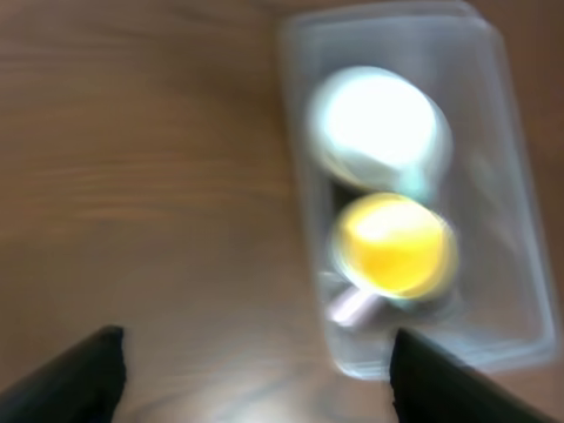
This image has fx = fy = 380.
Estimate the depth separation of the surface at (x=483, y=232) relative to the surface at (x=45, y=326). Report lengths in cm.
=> 6.8 cm
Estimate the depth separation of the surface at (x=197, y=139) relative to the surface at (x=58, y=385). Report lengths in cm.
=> 35.8 cm
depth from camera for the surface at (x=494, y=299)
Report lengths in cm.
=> 43.0 cm
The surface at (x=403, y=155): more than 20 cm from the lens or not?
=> yes
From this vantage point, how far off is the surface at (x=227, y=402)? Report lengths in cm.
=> 38.3 cm
